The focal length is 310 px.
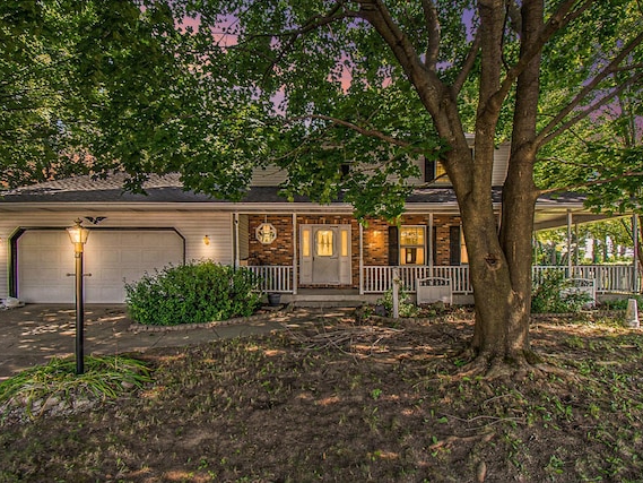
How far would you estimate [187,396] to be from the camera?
3.80 m

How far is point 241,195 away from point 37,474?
377cm

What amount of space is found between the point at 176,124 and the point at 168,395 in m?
3.81

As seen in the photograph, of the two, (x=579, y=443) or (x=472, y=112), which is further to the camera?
(x=472, y=112)

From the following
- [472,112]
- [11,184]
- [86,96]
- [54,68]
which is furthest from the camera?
[11,184]

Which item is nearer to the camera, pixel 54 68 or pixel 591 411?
pixel 591 411

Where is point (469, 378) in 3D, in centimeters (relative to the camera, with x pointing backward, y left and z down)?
(-382, -183, 169)

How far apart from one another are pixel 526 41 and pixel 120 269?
35.8 feet

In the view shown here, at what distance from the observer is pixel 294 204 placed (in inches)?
340

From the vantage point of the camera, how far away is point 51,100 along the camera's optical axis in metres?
9.03

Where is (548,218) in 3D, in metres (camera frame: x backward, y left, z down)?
(-10.53, -7.78, -0.77)

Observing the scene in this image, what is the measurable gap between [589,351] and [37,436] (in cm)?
716

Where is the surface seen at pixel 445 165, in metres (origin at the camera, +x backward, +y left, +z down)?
(-4.30, -1.72, -1.04)

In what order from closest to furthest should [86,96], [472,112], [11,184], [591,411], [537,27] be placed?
[591,411] < [537,27] < [86,96] < [472,112] < [11,184]

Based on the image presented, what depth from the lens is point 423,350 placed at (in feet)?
16.4

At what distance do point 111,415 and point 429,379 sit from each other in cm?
365

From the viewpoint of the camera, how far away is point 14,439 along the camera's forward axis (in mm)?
3053

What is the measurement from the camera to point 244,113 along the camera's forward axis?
4.97 m

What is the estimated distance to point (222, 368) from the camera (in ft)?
15.0

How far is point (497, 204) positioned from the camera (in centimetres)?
853

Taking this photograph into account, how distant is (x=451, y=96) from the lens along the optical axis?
4248 millimetres

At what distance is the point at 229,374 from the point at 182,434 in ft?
4.21

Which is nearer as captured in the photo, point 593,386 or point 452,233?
point 593,386
